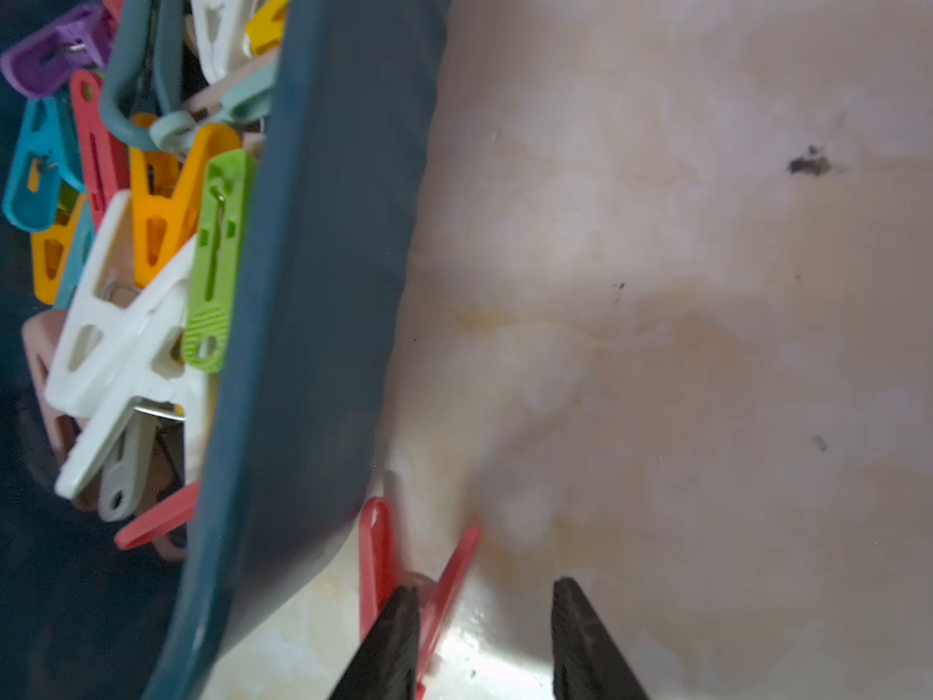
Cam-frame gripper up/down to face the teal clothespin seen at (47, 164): up
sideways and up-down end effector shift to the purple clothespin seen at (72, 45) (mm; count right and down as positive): -133, -114
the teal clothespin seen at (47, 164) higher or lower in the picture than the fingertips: higher
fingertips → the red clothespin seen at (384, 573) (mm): 37
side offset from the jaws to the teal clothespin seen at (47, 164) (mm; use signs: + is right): -144
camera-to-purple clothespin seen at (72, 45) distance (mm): 134
